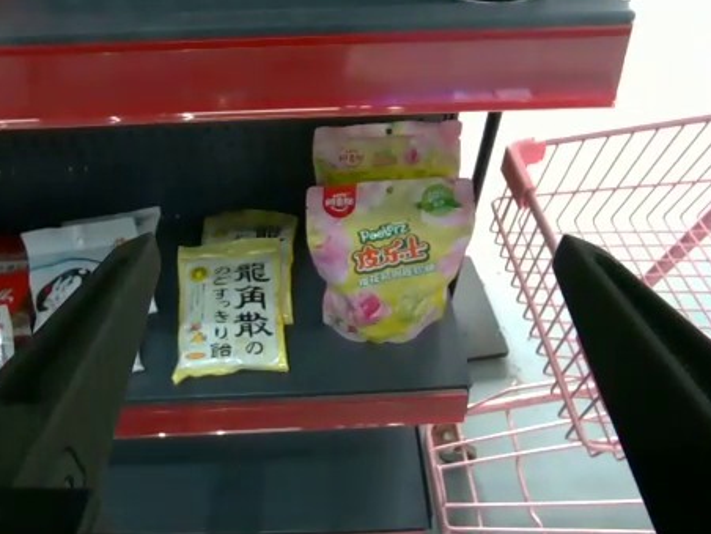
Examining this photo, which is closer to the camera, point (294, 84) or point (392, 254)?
point (294, 84)

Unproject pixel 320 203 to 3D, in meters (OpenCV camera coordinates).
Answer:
(-0.036, -0.063, 0.519)

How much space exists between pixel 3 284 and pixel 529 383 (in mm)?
982

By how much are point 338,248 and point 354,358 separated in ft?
0.487

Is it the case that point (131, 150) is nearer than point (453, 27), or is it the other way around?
point (453, 27)

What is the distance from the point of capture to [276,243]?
682 mm

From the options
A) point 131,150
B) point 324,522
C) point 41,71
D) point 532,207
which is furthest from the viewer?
point 324,522

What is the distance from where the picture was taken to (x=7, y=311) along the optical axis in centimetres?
57.4

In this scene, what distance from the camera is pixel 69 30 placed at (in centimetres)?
24.7

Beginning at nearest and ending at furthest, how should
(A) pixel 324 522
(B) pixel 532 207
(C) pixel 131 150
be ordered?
1. (B) pixel 532 207
2. (C) pixel 131 150
3. (A) pixel 324 522

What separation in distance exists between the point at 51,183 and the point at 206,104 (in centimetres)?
52.9

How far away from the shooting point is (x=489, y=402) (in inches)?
38.08

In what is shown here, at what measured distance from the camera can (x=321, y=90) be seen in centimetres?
26.6

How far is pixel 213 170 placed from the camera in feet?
2.231

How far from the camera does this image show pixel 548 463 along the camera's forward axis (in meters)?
1.053

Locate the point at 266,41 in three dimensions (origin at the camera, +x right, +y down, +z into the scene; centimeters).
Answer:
(-4.4, -11.1, 25.4)

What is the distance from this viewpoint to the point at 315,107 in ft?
0.882

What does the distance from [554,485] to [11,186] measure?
106.6cm

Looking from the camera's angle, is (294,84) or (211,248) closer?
(294,84)

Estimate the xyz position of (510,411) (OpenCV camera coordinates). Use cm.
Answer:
(29.6, 28.0, 102.1)

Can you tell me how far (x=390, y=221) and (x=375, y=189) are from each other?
35 millimetres

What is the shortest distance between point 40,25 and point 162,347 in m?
0.420

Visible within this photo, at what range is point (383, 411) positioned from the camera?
0.589m
